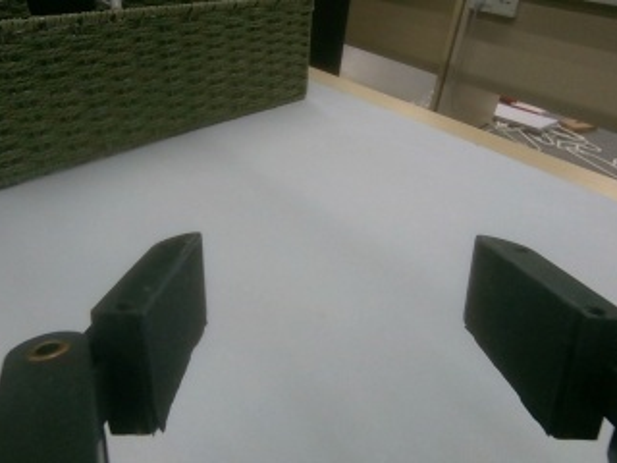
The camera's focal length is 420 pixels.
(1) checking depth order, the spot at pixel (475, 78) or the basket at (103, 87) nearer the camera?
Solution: basket at (103, 87)
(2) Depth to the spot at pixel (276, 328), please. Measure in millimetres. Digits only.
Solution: 245
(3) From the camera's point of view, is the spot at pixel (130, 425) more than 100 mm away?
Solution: Nope.
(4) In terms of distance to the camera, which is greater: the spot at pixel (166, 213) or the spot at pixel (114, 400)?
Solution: spot at pixel (166, 213)
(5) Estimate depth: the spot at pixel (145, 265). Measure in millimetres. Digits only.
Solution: 83
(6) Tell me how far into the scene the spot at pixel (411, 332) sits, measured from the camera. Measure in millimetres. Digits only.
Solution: 250
